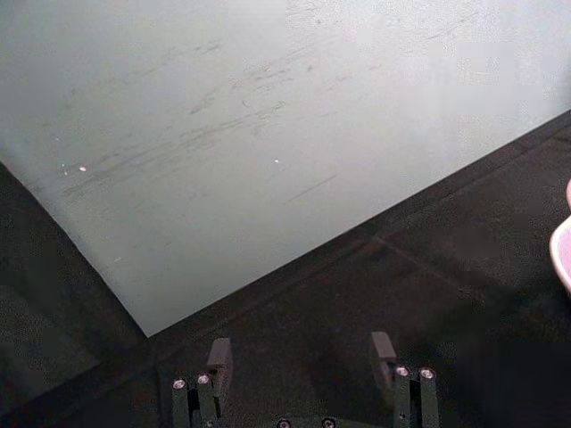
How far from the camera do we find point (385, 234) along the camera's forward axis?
41.1 cm

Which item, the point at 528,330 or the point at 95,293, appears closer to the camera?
the point at 528,330

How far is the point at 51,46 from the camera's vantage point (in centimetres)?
53.6

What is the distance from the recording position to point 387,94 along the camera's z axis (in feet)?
2.47

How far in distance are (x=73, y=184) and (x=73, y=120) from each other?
107mm

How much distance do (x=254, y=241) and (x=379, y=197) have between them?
310 millimetres

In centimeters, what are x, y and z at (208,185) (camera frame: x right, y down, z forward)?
(-15.1, -4.5, 67.6)

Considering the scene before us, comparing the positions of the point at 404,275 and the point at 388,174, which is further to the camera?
the point at 388,174

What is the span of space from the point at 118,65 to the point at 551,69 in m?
1.02

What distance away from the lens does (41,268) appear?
551 millimetres

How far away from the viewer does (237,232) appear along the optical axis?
2.369 ft

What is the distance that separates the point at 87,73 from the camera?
1.841 feet

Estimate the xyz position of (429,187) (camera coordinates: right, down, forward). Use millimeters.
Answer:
(189, -28, 466)

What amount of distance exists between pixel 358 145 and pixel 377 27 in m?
0.24

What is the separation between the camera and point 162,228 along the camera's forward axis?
26.38 inches

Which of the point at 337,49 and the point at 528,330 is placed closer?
the point at 528,330

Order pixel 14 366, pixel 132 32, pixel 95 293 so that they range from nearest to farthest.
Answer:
pixel 14 366
pixel 132 32
pixel 95 293

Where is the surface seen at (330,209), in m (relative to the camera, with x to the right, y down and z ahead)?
(0.097, 0.003, 0.782)

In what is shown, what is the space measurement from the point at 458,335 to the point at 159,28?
0.61 meters

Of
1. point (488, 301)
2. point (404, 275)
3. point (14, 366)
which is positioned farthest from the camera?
point (14, 366)

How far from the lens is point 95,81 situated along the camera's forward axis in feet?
1.86

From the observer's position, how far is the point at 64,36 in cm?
53.7

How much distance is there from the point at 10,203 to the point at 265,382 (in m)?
0.49
